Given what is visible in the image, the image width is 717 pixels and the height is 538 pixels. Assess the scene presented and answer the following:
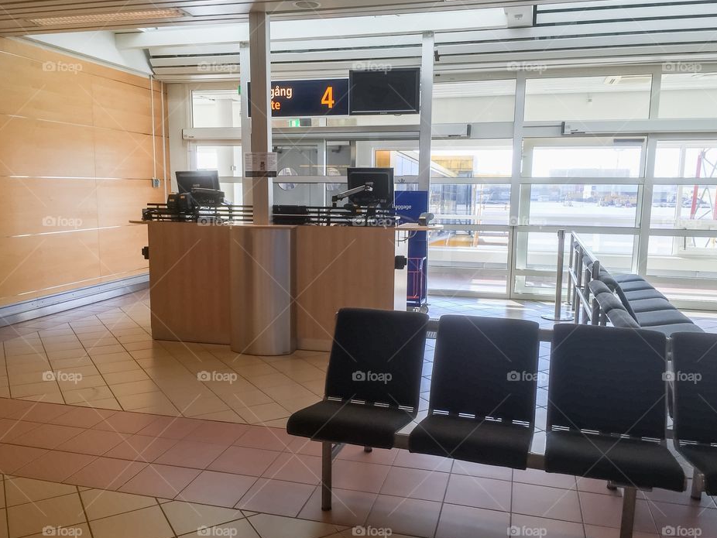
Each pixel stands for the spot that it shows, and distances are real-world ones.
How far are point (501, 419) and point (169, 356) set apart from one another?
328 cm

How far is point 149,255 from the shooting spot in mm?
5440

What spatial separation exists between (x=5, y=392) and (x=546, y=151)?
637cm

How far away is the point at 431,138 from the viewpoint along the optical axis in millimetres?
7312

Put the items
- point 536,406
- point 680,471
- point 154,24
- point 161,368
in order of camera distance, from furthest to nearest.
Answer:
1. point 154,24
2. point 161,368
3. point 536,406
4. point 680,471

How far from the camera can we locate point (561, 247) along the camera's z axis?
6202 mm

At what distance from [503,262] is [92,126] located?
18.4 ft

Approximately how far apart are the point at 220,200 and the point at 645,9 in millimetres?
4713

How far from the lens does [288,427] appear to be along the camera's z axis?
2540 mm

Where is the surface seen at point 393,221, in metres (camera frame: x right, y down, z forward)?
(0.31, -0.42, 5.01)

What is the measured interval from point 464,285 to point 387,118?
254cm

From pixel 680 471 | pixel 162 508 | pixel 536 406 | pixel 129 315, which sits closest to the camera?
pixel 680 471

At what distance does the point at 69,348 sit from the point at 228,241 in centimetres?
173

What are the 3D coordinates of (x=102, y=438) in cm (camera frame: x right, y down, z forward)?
(-150, 100, 331)

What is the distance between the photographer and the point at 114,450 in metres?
3.16

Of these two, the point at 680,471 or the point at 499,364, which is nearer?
the point at 680,471

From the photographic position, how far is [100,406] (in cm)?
379

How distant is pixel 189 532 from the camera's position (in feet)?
7.89

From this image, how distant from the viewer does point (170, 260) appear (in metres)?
5.35

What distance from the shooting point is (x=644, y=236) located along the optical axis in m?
7.08

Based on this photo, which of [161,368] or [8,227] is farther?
[8,227]

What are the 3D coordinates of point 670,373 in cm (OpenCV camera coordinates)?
(135, 45, 244)

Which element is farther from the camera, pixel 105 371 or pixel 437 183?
pixel 437 183
